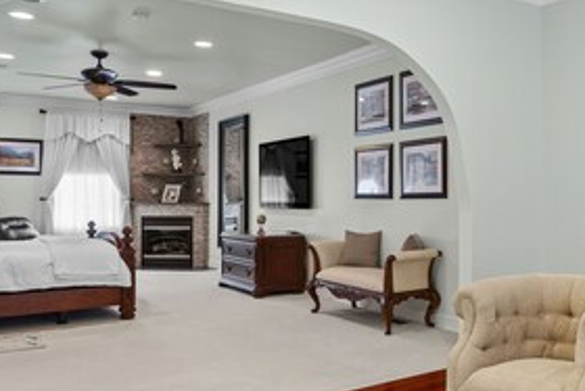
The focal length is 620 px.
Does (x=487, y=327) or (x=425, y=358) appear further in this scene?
(x=425, y=358)

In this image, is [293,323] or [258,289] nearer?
[293,323]

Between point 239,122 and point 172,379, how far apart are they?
595 cm

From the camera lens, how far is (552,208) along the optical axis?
4.43 meters

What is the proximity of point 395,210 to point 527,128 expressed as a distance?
6.99ft

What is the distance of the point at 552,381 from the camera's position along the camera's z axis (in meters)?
2.37

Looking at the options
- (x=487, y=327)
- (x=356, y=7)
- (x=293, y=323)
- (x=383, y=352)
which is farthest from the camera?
(x=293, y=323)

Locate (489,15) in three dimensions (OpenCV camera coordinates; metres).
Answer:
(1.45, -1.32, 4.35)

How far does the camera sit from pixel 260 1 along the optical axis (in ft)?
11.7

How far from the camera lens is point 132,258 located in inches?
268

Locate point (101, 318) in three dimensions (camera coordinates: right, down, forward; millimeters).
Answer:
(-1804, 1228, 6623)

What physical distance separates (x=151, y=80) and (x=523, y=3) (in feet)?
20.1

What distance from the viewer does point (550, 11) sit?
4.48 meters

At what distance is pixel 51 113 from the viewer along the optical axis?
10426 millimetres

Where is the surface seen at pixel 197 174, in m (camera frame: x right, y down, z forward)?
(-1.52, -0.35, 11.24)

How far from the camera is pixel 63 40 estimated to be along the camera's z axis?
22.9ft

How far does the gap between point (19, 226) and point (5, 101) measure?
2.57 metres

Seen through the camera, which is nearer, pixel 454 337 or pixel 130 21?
pixel 454 337

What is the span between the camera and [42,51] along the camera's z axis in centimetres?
747

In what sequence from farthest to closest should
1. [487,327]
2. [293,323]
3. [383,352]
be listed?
[293,323] → [383,352] → [487,327]

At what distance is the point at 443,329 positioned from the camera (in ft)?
17.7

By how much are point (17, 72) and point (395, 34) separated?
611 cm

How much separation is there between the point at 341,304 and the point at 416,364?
270 centimetres
